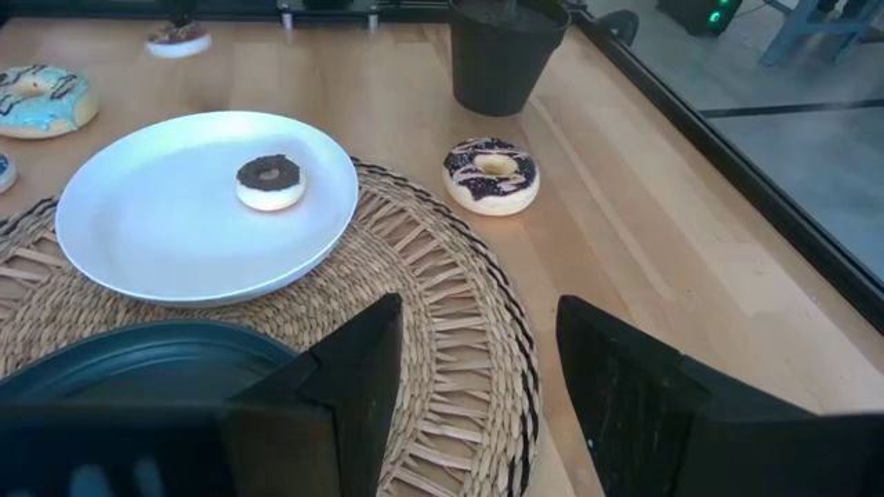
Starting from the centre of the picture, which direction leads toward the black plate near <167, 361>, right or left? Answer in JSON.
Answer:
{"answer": "left"}
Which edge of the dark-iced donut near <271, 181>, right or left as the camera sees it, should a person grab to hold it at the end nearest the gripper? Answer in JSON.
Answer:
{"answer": "right"}
